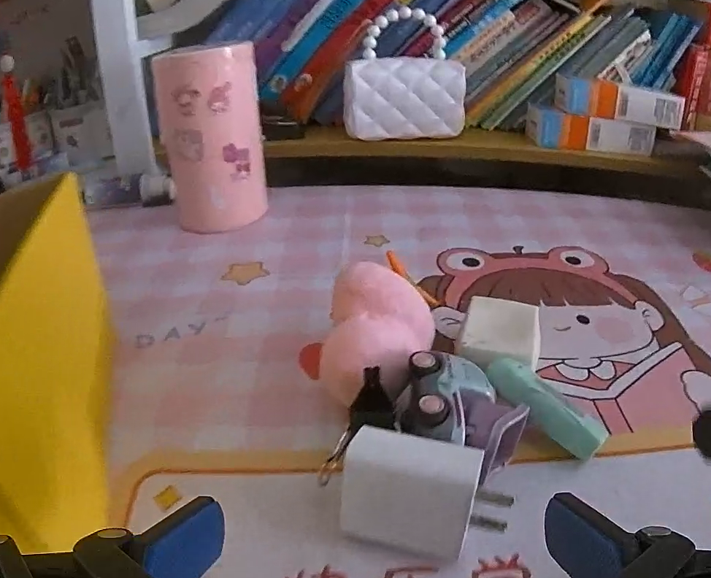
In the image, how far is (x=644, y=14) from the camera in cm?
56.1

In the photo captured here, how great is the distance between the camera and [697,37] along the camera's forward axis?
21.42 inches

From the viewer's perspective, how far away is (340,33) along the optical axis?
22.01 inches

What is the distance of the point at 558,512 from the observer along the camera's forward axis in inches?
4.67

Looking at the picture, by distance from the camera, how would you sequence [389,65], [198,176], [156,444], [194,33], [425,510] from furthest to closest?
[194,33] → [389,65] → [198,176] → [156,444] → [425,510]

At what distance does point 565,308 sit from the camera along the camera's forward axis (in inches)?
14.05

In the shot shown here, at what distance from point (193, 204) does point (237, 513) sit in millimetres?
306

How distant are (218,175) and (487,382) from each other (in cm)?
30.3

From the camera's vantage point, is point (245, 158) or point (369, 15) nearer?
point (245, 158)

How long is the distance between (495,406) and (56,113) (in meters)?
0.73

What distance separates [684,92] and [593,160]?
174mm

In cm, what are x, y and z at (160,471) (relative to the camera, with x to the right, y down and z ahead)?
(-9.7, 8.6, 24.5)

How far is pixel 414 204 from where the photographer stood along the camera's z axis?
0.51 metres

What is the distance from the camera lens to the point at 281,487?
236 millimetres

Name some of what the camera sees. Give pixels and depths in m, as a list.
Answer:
- yellow box (20, 392): 0.162 m
- pink cartoon desk mat (641, 247): 0.443 m

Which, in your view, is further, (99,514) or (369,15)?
(369,15)

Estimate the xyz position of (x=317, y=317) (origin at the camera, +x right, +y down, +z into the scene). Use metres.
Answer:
(-0.024, 0.018, 0.354)

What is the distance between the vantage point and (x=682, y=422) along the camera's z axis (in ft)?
0.85
